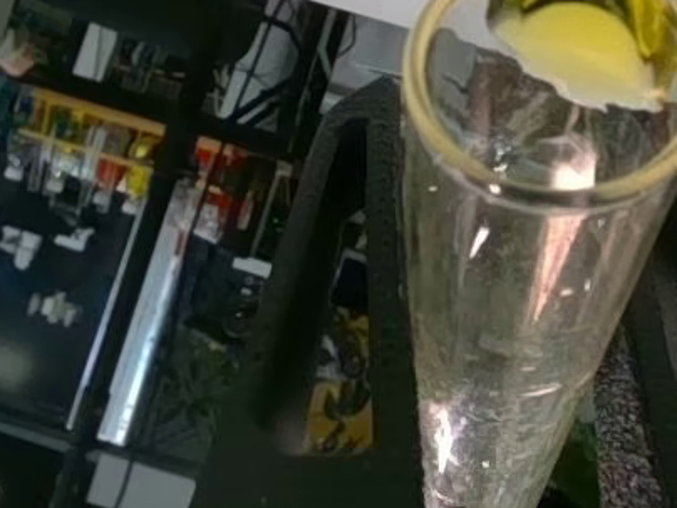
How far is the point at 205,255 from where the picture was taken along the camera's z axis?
2418 millimetres

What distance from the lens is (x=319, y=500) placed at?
0.082 m

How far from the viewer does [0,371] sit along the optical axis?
4397 mm

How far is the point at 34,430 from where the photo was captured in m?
4.437
